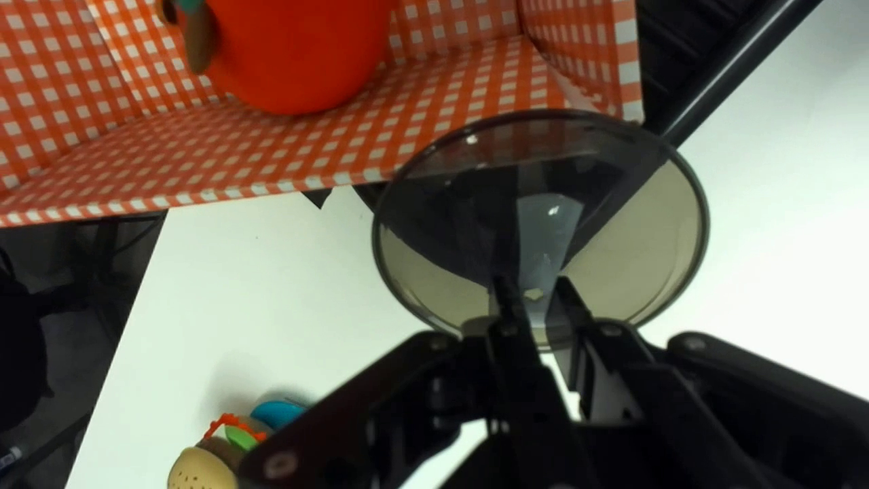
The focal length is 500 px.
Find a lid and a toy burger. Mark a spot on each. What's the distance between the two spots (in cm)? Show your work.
Lid: pixel (547, 194), depth ≈ 16.0 cm
Toy burger: pixel (209, 460), depth ≈ 33.9 cm
Gap across the image ≈ 25.0 cm
Depth gap = 33.9 − 16.0 = 17.9 cm
Straight-line distance = √(gap across the image² + depth gap²) = √(25.0² + 17.9²) = 30.7 cm
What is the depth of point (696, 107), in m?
0.194
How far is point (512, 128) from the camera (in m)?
0.154
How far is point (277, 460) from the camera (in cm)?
8.5
